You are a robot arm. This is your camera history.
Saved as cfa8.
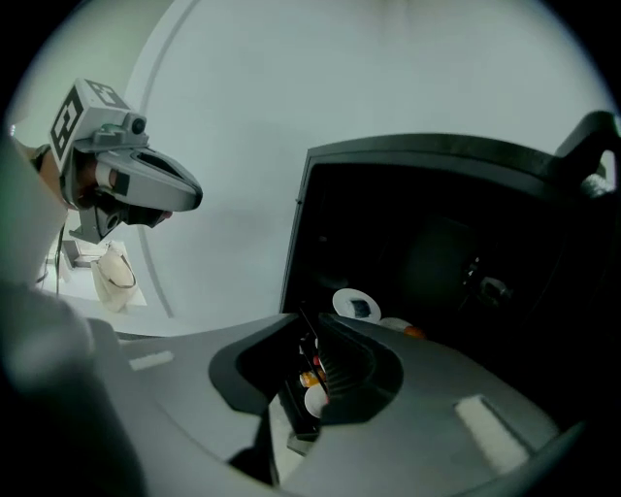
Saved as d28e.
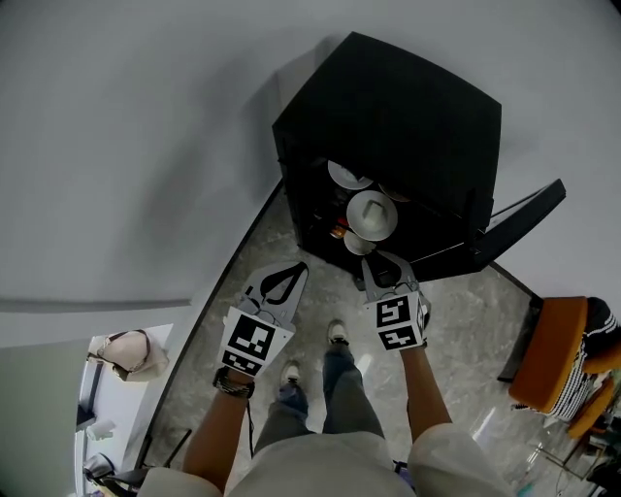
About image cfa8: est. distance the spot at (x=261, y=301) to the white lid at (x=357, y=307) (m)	0.552
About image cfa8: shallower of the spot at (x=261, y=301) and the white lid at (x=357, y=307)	white lid at (x=357, y=307)
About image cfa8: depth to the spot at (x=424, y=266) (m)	0.368
